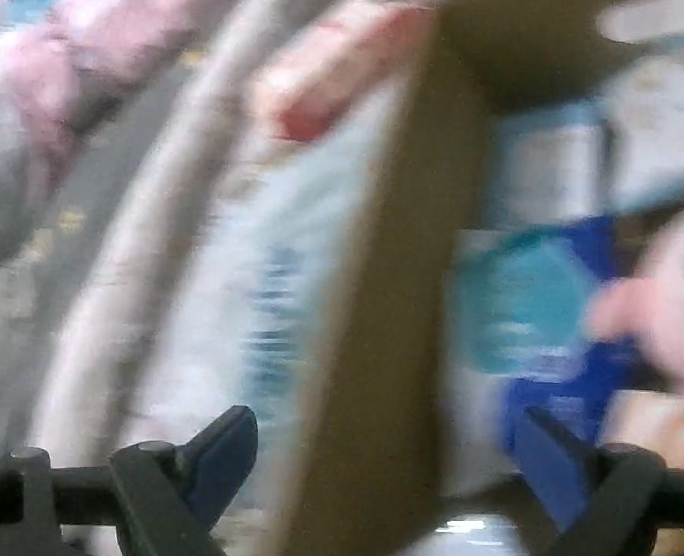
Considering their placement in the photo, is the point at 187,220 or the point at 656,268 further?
the point at 187,220

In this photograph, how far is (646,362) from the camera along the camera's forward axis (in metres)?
0.225

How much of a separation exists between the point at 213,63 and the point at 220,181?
232mm

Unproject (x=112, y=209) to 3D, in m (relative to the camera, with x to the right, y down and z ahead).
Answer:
(-0.283, -0.084, 0.672)

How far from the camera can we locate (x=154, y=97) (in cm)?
91.6

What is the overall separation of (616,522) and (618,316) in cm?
18.3

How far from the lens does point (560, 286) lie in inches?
10.37

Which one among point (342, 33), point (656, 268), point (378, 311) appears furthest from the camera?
point (342, 33)

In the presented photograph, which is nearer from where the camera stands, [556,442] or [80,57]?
[556,442]

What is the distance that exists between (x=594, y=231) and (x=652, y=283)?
0.200 ft

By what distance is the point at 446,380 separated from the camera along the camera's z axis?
28.0 centimetres

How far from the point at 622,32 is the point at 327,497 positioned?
31.2cm

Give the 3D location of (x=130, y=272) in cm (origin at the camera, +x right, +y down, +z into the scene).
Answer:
(-20.9, -0.6, 54.8)

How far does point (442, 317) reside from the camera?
296 millimetres

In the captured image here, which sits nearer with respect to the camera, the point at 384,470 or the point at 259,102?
the point at 384,470

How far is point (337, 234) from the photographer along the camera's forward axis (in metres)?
0.283

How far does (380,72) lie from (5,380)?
0.603 meters

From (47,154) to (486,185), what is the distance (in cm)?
107.6

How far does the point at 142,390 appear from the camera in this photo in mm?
513

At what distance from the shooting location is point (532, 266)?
0.908 feet

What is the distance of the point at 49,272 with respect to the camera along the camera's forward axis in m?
0.767

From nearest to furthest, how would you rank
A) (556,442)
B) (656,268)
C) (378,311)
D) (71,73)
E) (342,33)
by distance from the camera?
1. (556,442)
2. (656,268)
3. (378,311)
4. (342,33)
5. (71,73)

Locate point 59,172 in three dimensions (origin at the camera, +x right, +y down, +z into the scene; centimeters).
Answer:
(-61.6, -22.7, 113.9)
